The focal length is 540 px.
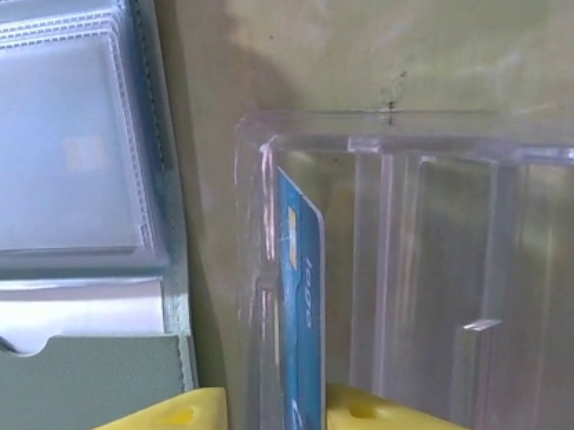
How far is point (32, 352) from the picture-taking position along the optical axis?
0.499 feet

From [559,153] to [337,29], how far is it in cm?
5.7

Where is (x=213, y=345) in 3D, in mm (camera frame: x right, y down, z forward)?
(-20, 36, 148)

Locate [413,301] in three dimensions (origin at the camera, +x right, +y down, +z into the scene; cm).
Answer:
(3.1, 2.1, 13.4)

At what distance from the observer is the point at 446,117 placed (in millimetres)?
123

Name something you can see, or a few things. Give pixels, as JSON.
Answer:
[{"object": "clear plastic box", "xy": [478, 269]}, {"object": "light blue credit card", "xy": [298, 284]}]

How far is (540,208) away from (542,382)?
4.3 centimetres

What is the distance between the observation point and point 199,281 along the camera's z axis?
0.145 m

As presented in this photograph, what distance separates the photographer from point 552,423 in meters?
0.135

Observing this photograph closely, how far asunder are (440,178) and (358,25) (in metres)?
0.040

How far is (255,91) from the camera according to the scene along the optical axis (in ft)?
0.427

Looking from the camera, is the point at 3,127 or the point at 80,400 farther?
the point at 80,400

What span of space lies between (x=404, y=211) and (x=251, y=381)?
63 millimetres

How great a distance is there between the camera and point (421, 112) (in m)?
0.124

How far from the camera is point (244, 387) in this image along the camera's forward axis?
0.489ft

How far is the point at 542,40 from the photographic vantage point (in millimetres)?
116

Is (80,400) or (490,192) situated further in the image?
(80,400)
